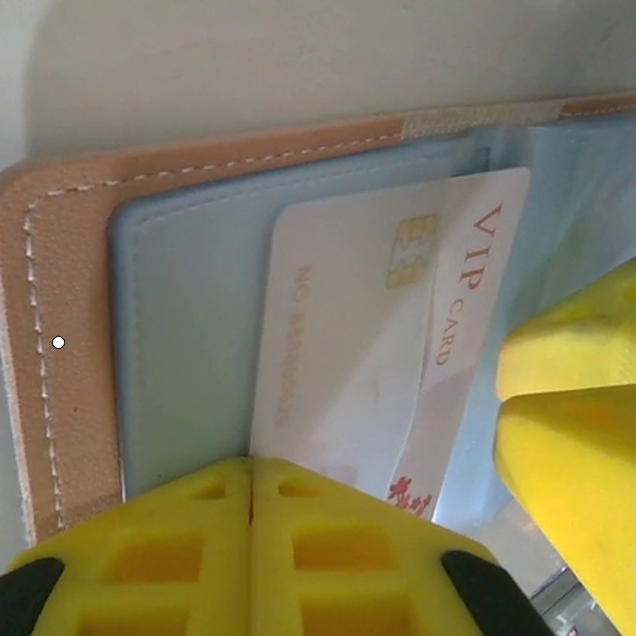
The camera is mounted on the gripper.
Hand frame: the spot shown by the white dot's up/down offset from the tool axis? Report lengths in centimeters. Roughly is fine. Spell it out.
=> three centimetres up
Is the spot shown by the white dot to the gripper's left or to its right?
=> left
